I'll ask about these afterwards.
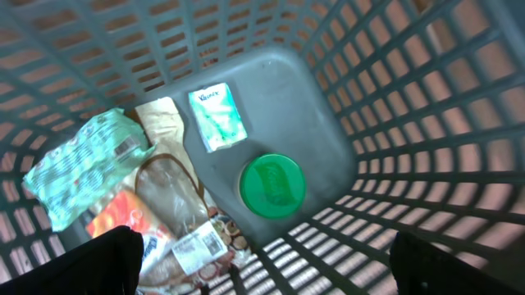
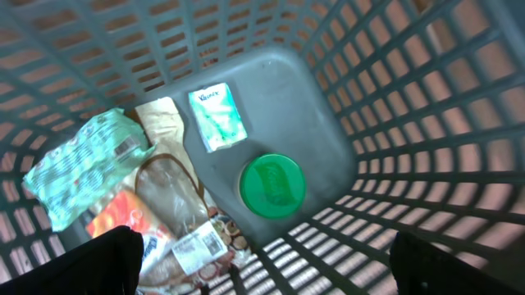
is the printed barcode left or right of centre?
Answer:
left
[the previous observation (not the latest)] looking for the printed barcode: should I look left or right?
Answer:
left
